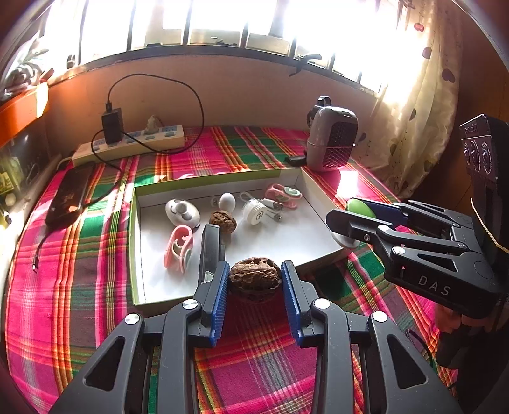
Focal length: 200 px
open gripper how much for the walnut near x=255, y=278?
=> Approx. 2.9 cm
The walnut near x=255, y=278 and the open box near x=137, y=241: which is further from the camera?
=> The open box
